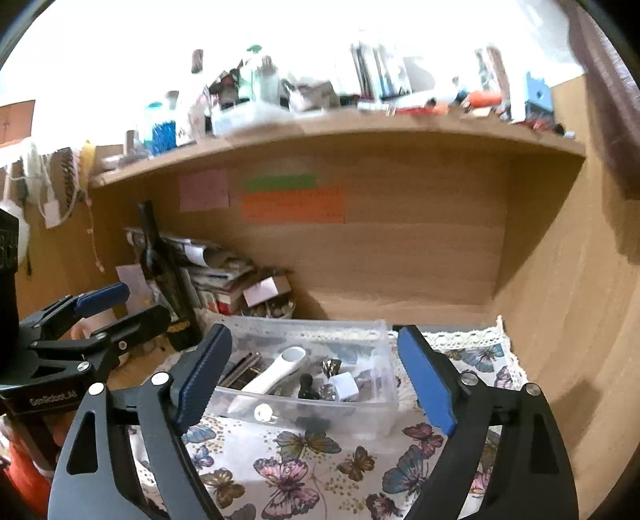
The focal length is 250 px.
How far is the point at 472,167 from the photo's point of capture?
1.113 feet

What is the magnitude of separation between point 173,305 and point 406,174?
47.0 centimetres

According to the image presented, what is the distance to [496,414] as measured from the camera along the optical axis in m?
0.05

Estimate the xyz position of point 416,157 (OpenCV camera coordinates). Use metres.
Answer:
(0.174, -0.183, 0.365)

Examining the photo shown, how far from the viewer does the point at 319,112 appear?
0.646 ft

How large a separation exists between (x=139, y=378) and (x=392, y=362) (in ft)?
1.42

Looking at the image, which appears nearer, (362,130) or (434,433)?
(362,130)

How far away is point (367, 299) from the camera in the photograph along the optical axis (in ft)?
1.60

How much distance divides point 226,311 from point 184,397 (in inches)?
16.35

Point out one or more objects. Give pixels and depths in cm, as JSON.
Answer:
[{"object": "small white cube", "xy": [346, 386], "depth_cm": 29.3}]

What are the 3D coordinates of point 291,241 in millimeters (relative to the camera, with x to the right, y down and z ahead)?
(-45, -46, 487)

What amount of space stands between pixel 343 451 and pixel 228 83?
1.934ft

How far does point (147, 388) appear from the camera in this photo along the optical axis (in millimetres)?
61

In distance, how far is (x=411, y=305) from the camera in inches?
18.33

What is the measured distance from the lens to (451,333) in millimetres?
389

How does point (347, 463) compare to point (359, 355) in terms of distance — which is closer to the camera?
point (347, 463)

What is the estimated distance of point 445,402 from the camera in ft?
0.20

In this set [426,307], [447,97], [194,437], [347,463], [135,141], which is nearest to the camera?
[447,97]
